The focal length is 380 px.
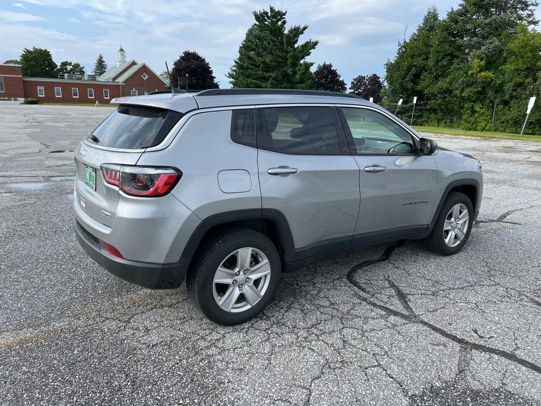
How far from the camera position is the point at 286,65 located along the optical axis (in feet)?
124

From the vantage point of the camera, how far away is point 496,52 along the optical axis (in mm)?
31578

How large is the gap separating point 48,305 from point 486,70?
37.6 m

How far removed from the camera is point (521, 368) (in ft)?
8.35

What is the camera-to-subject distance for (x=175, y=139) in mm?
2594

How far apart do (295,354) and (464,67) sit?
37721 millimetres

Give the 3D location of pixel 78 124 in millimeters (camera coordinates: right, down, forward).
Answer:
(-11051, -4515, 21875)

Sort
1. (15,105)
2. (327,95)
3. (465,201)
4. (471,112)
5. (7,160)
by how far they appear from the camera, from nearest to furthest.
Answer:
(327,95) → (465,201) → (7,160) → (471,112) → (15,105)

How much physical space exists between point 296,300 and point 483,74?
3468 centimetres

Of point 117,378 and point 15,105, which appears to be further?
point 15,105

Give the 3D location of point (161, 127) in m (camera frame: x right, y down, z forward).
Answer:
(-0.76, -0.53, 2.66)

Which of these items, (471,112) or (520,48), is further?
(471,112)

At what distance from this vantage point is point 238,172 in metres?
2.75

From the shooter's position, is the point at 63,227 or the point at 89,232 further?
the point at 63,227

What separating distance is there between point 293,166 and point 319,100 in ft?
2.54

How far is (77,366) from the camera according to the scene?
8.14 feet

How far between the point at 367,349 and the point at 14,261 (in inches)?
143

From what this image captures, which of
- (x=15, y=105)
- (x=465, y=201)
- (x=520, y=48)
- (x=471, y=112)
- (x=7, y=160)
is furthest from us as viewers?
(x=15, y=105)

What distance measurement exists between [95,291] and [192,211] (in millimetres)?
1548

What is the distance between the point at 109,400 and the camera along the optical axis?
221cm

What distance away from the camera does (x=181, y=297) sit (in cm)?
338

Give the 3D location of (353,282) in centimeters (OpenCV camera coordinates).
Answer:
(81, 77, 370)

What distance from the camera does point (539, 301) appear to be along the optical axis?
3438 mm
